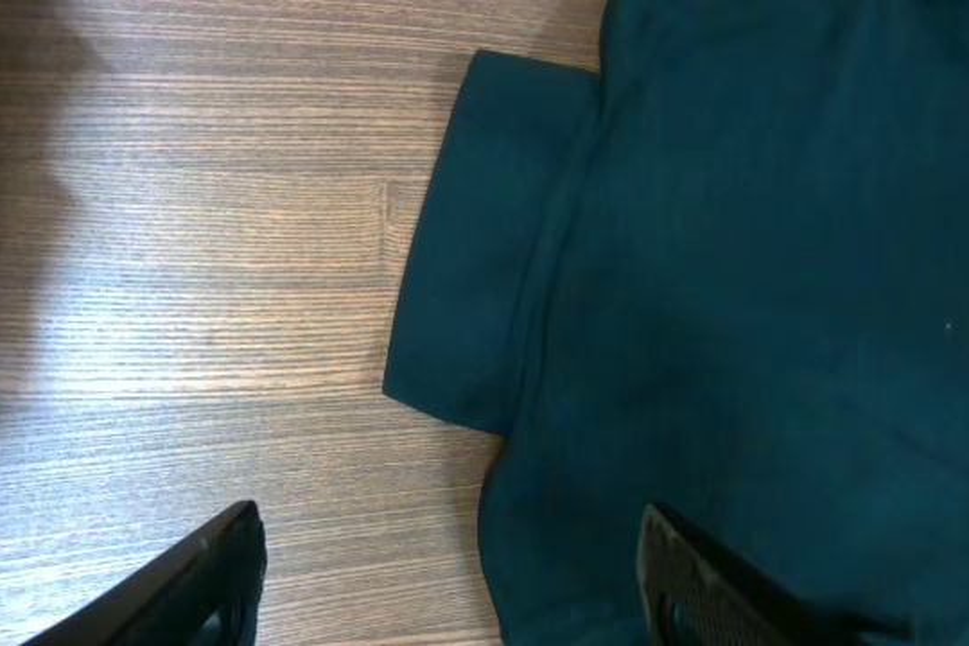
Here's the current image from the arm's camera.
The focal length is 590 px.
**To get my fingers lined up with the fabric @ [713, 305], which way and how far do I move sideways?
A: left by 14.0 cm
B: right by 14.0 cm**
B

**How much reach is still needed along the approach axis to get level with the fabric @ [713, 305]?
A: 61.9 cm
B: 36.7 cm
C: 21.8 cm**
C

